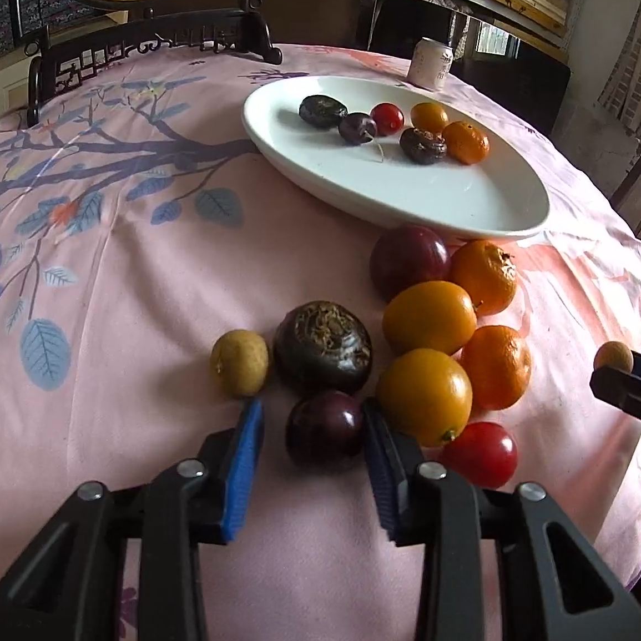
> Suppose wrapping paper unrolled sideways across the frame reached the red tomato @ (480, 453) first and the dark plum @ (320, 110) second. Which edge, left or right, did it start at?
Right
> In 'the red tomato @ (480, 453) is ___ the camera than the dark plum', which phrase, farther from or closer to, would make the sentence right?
Closer to
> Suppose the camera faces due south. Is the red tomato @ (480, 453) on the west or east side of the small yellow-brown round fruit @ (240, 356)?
West
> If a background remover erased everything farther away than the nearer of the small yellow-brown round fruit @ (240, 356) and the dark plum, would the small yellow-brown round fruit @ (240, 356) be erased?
No
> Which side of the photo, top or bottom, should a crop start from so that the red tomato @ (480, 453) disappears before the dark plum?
Bottom
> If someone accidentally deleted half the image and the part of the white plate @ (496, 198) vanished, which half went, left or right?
Right
